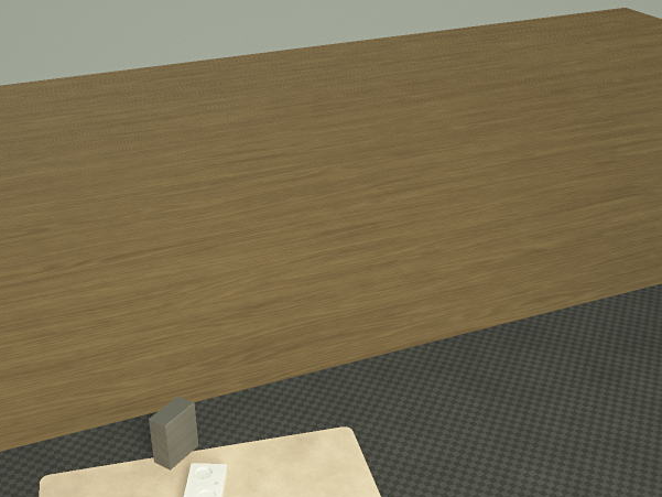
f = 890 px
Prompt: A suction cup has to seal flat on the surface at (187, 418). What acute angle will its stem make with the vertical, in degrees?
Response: 90

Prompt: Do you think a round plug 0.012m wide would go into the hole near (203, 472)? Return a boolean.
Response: True

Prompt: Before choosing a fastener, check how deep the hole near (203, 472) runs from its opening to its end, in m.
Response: 0.005

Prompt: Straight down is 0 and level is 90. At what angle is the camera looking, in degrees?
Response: 62

